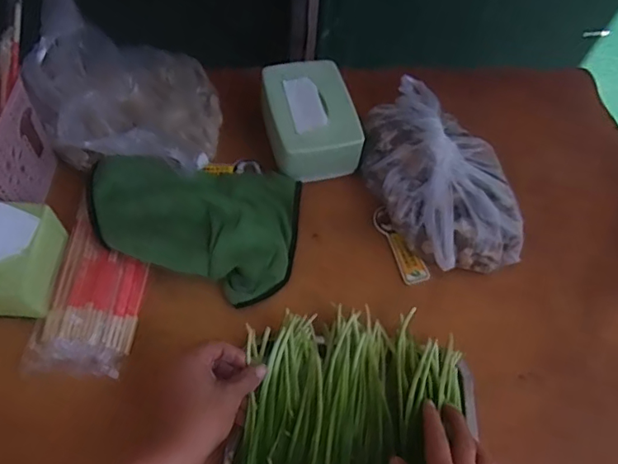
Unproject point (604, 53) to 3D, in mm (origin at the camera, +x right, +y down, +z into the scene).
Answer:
(630, -381, 1129)

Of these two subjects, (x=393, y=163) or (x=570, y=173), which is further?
(x=570, y=173)

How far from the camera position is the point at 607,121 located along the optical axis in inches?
32.55

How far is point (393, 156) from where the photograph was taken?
69.1 cm

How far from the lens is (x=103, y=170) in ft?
2.105

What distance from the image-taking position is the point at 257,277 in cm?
61.8

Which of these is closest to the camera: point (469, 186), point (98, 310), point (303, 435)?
point (303, 435)

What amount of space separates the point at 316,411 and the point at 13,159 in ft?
1.423

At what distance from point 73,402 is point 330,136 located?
42.3 cm

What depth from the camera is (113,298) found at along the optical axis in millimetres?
583

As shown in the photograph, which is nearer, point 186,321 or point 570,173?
point 186,321

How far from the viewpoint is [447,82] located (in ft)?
2.994

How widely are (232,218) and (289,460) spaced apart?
0.877 ft

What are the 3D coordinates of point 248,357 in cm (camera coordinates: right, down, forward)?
(-6.2, 13.0, 54.6)

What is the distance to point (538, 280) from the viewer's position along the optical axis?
662 millimetres

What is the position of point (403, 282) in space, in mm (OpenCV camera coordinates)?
(117, 63, 654)

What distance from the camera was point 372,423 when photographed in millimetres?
525

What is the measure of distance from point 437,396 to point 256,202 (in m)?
0.312

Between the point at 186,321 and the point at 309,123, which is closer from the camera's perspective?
the point at 186,321

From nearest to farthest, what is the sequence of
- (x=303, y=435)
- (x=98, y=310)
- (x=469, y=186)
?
1. (x=303, y=435)
2. (x=98, y=310)
3. (x=469, y=186)

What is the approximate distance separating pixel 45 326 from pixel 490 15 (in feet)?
3.063

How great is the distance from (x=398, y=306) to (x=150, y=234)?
0.995 ft

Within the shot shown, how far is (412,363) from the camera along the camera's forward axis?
1.827 ft
